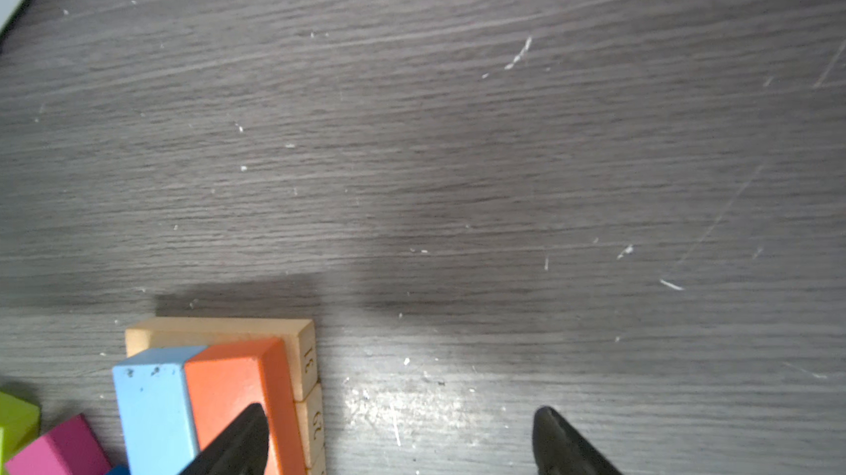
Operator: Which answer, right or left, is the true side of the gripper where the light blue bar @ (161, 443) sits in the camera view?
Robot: left
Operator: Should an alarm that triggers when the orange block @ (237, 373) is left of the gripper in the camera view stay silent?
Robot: no
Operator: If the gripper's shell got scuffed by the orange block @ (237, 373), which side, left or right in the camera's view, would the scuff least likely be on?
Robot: right
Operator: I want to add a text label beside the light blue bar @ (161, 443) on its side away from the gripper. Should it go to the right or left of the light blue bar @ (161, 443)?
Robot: left
